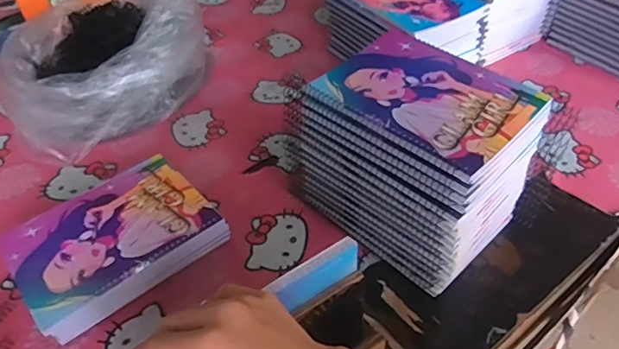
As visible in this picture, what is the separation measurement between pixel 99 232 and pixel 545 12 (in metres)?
0.785

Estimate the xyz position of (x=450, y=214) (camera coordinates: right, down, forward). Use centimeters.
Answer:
(12.5, 3.5, 44.9)

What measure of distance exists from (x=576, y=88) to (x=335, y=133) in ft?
1.590

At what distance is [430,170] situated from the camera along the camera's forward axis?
0.440 meters

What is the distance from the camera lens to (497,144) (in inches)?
17.43

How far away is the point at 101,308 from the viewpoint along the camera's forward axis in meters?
0.502

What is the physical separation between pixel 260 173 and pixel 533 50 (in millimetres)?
547

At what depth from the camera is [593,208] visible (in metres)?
0.618

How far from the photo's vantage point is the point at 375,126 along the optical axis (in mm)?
467

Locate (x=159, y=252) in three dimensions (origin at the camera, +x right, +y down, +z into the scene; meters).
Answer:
(-0.155, 0.080, 0.533)

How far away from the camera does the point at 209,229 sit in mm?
559

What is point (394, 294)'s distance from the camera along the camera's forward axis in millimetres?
543

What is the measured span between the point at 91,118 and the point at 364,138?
40.7cm

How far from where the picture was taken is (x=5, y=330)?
0.537m

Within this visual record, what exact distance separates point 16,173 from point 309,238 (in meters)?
0.426

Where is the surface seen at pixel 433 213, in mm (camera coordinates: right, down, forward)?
(113, 35, 460)

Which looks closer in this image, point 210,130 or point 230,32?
point 210,130

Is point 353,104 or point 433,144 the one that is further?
point 353,104

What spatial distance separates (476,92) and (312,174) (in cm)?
19.9

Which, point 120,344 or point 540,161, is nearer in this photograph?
point 120,344

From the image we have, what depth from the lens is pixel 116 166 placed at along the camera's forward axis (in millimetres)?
713

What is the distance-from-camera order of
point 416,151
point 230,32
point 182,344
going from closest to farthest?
point 182,344
point 416,151
point 230,32

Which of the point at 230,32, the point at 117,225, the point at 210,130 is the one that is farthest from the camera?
the point at 230,32
